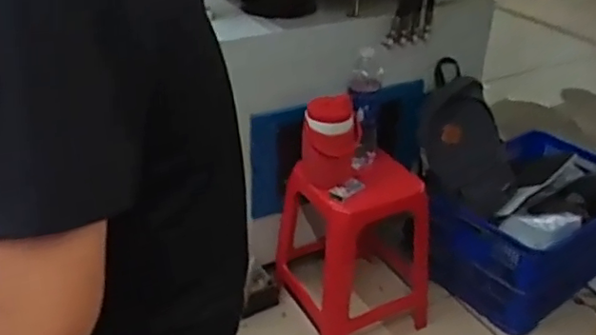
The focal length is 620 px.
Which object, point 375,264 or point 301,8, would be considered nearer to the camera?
point 301,8

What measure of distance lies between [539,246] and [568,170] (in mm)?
248

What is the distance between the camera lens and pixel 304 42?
138.1cm

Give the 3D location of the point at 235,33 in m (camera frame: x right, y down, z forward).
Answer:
(-0.142, -0.304, 1.404)

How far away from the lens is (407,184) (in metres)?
1.487

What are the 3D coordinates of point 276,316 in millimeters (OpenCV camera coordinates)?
(-60, 418, 1732)

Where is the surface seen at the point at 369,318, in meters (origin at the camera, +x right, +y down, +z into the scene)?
(0.189, 0.397, 1.625)

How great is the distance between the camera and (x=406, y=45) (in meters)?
1.561

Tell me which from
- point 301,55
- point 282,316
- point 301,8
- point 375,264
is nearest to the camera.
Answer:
point 301,55

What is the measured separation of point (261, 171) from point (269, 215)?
0.142 m

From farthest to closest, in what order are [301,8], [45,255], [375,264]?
[375,264] → [301,8] → [45,255]

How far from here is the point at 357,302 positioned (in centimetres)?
168.6

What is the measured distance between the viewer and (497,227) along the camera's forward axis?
158.7 cm

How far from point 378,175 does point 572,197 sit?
0.673 meters

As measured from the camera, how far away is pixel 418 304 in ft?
5.365

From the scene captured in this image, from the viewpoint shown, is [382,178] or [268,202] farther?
[268,202]

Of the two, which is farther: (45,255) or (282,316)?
(282,316)

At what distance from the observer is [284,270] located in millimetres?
1724

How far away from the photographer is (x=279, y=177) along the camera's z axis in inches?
61.42

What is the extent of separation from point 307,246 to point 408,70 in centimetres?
54.3

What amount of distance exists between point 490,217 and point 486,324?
0.290m

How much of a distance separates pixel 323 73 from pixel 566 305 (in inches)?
36.89

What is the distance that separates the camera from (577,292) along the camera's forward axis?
5.520ft
